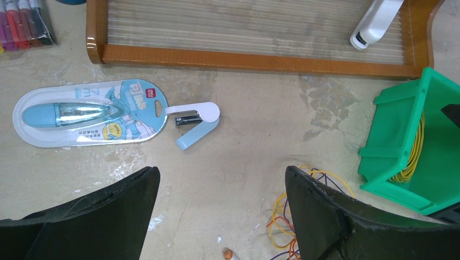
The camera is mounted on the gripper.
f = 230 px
Operator: Taking the point where the gripper's fingers meet when closed as the origin, give the x, y, z location of the correction tape pack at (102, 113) in centimetres along the camera axes, x forward, y left, z up.
Robot: (12.8, 14.8, 4.7)
